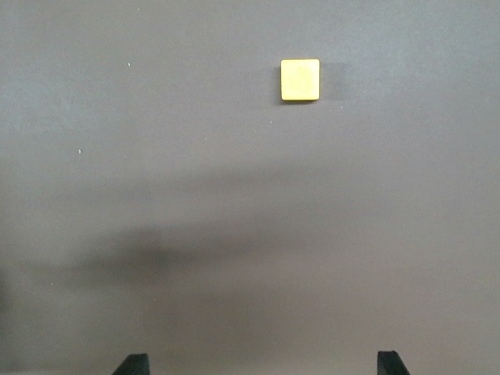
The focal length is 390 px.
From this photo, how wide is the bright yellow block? around 4.9 cm
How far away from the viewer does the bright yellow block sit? around 50.6 cm
